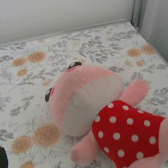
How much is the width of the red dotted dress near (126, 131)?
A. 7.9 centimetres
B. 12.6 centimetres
A
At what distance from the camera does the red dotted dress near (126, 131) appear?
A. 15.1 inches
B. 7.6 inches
B
